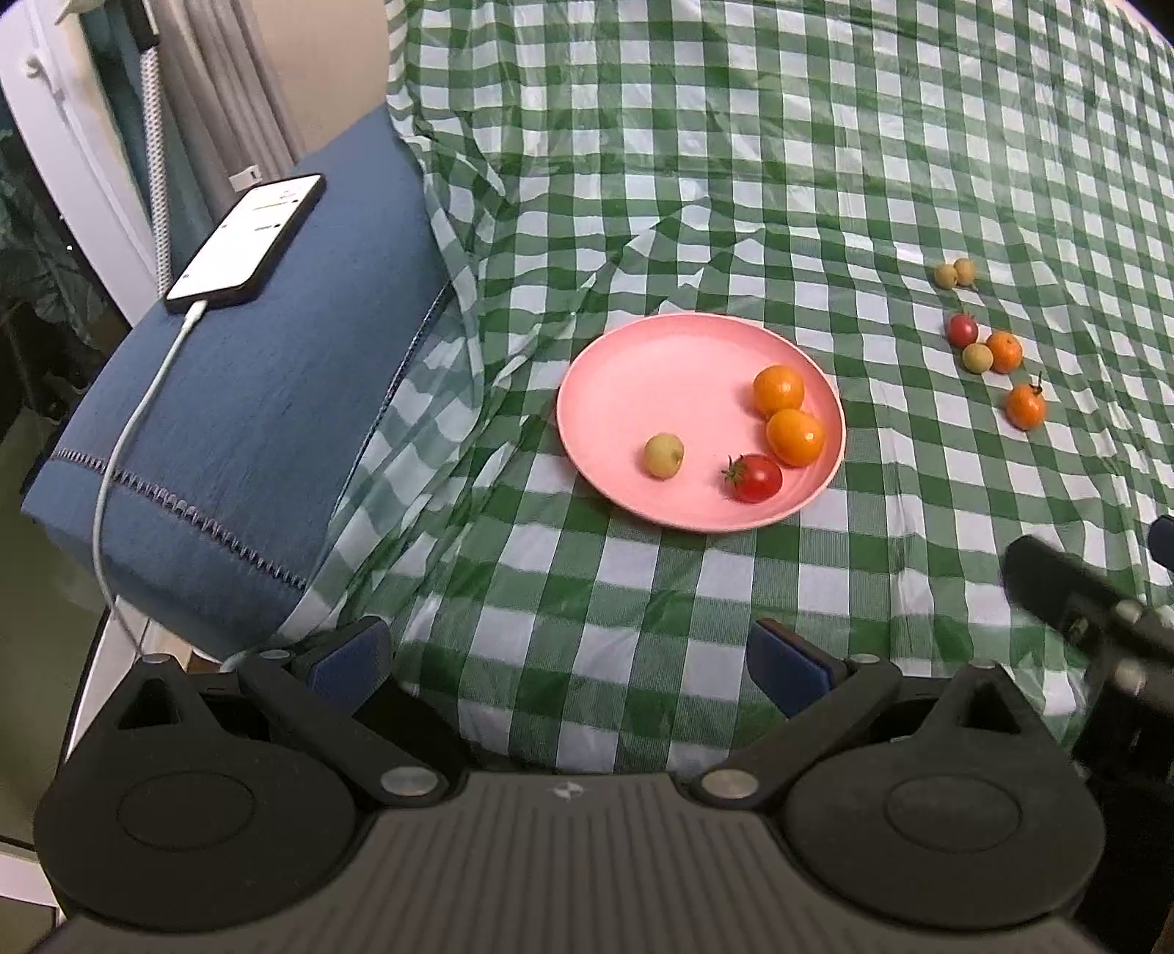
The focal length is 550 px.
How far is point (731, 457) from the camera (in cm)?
35.1
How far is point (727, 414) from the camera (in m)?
0.372
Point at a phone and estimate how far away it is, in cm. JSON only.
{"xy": [230, 269], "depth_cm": 27.3}
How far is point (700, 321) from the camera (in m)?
0.407
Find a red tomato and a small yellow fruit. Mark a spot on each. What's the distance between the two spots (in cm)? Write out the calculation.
Red tomato: pixel (756, 478), depth: about 31.6 cm
Small yellow fruit: pixel (662, 452), depth: about 33.7 cm
Difference across the image: about 5.7 cm
Depth difference = 33.7 - 31.6 = 2.1 cm
Straight-line distance = sqrt(difference across the image^2 + depth difference^2) = sqrt(5.7^2 + 2.1^2) = 6.1 cm
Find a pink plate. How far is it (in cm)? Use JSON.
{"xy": [682, 372], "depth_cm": 39.7}
